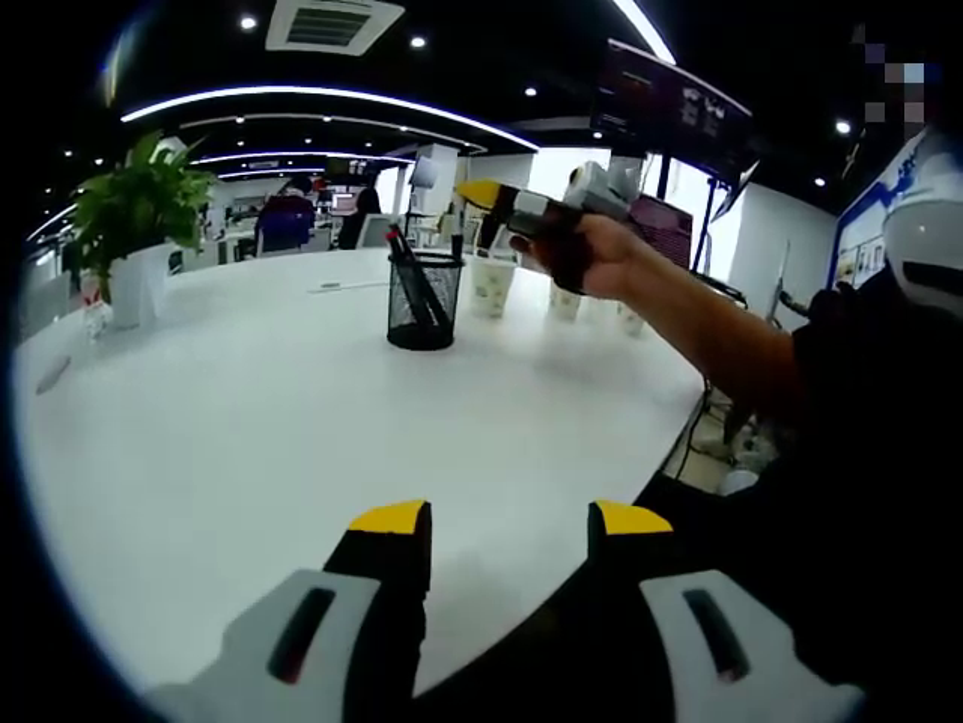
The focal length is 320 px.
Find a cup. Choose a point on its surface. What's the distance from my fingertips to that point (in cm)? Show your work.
Where the fingertips would meet: at (495, 489), depth ~ 12.4 cm
Cup: at (492, 274), depth ~ 45.9 cm
Forward = object depth - fingertip depth = 45.9 - 12.4 = 33.5 cm
Right of the fingertips ~ -1.0 cm
Down from the fingertips ~ -18.5 cm
Total distance = sqrt(forward**2 + right**2 + down**2) = sqrt(33.5**2 + (-1.0)**2 + (-18.5)**2) = 38.3 cm
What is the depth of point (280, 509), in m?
0.132
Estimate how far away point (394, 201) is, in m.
5.657
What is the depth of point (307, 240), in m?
2.089
